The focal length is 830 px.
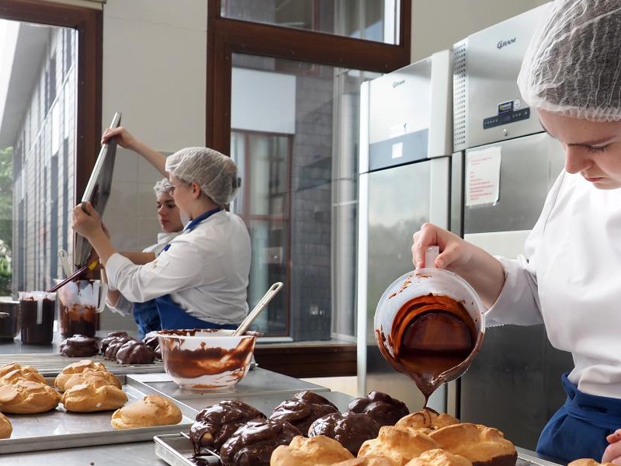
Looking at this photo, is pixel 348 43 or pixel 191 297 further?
pixel 348 43

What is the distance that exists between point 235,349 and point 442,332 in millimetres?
730

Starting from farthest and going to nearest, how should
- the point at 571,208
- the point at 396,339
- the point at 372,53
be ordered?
the point at 372,53
the point at 571,208
the point at 396,339

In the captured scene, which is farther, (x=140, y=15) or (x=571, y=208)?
(x=140, y=15)

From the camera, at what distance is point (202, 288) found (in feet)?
11.3

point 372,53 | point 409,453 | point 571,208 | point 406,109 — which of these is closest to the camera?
point 409,453

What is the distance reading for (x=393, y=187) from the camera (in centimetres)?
431

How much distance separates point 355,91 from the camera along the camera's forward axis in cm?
503

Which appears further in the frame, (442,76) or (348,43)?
(348,43)

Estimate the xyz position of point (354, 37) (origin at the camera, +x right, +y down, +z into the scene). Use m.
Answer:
(0.27, -1.16, 5.01)

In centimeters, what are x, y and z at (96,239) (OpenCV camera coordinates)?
(-82, 3, 333)

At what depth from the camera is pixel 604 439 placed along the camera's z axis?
1.45 meters

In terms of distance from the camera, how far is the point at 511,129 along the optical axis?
342 cm

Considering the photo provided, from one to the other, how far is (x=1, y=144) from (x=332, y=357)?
2.10 meters

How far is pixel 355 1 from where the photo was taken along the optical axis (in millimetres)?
5084

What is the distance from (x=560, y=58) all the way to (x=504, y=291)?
0.59 metres

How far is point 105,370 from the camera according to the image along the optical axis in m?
2.01

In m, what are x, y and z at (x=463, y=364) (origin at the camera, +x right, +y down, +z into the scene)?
(0.26, 0.22, 1.38)

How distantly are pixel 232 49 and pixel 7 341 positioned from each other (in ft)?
6.85

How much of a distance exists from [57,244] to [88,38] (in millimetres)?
1083

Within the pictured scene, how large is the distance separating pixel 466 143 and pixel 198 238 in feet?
4.22

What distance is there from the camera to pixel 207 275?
11.1ft

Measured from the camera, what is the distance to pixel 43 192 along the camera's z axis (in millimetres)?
4561
